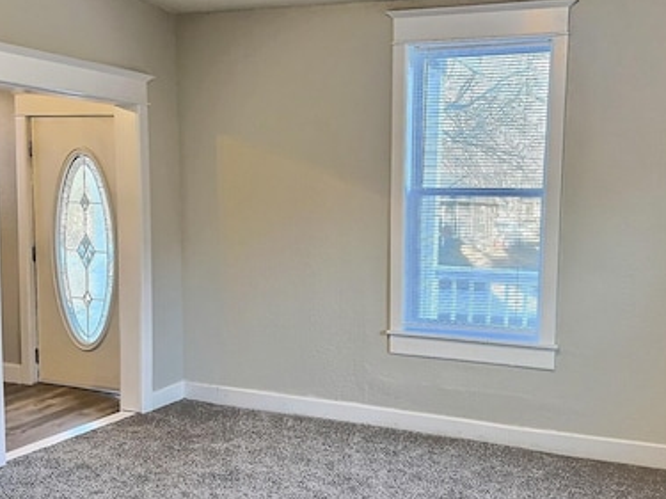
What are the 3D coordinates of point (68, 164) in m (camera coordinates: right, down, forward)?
(-1.78, -0.57, 5.23)

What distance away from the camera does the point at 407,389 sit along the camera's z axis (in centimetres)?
434

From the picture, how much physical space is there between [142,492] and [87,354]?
2.08 meters

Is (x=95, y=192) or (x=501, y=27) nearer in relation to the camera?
(x=501, y=27)

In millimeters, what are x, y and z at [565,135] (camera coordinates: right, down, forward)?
(1199, -585, 3828)

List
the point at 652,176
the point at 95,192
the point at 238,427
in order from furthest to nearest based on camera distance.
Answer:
the point at 95,192 > the point at 238,427 > the point at 652,176

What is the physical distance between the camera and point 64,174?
17.2ft

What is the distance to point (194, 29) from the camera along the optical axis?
4.78m

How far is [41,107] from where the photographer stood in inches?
206

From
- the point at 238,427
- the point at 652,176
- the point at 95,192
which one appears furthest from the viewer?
the point at 95,192

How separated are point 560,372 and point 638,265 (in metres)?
0.70

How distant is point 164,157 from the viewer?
4760 millimetres

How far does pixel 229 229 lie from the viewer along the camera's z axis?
477 cm

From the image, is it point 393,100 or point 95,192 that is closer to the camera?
point 393,100

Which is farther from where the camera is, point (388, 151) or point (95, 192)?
point (95, 192)

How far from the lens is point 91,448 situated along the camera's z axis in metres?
4.04

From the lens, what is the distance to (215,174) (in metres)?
4.79

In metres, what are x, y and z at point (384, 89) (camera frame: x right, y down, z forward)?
(0.29, -0.90, 4.25)

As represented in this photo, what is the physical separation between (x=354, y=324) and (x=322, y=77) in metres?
1.46

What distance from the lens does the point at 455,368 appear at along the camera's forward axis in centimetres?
421

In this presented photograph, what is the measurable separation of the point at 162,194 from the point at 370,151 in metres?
1.36

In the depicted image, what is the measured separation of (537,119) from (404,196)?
2.73ft

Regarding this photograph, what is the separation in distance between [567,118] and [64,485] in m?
3.02
